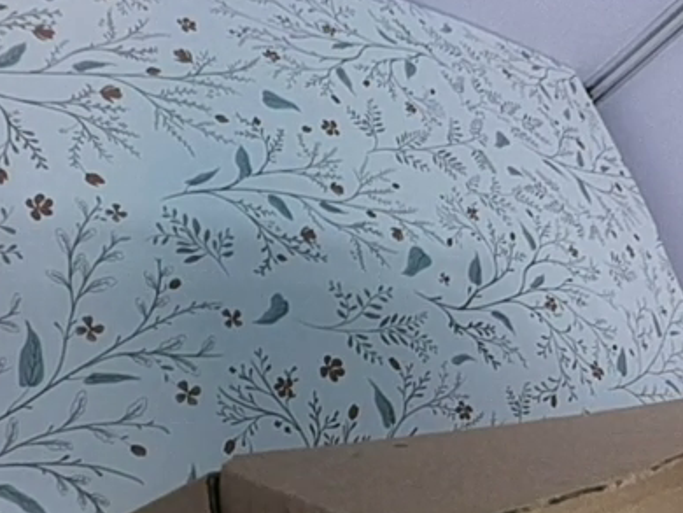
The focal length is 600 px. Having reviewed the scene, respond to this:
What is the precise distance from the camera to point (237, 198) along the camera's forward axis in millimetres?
383

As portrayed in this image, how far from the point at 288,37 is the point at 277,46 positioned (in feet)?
0.069

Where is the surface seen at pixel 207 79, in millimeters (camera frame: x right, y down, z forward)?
(-98, -133, 424)

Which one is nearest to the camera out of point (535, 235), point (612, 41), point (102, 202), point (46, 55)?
point (102, 202)

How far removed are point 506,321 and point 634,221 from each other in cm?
33.9

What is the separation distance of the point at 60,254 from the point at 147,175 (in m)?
0.081

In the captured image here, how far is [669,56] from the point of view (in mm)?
760

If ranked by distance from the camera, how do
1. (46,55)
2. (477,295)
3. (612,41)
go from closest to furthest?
(46,55)
(477,295)
(612,41)

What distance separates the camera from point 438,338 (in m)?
0.415

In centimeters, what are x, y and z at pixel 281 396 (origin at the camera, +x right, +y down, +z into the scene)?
(-3.4, 7.9, 33.1)

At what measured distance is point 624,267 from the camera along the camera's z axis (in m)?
0.615

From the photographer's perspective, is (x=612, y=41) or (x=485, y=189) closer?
(x=485, y=189)

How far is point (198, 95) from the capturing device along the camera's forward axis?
16.23 inches

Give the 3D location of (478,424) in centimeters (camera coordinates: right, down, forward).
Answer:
(9.7, 11.5, 39.7)

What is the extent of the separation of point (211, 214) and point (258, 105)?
0.370 ft

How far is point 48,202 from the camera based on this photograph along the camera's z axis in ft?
1.027

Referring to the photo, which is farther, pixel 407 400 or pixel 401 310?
pixel 401 310

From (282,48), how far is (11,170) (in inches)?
10.24

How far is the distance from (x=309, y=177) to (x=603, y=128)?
21.12 inches

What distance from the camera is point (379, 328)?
392mm

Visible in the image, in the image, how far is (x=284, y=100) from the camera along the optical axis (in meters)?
0.454

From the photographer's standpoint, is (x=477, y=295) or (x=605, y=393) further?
(x=605, y=393)

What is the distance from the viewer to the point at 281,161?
42.0cm
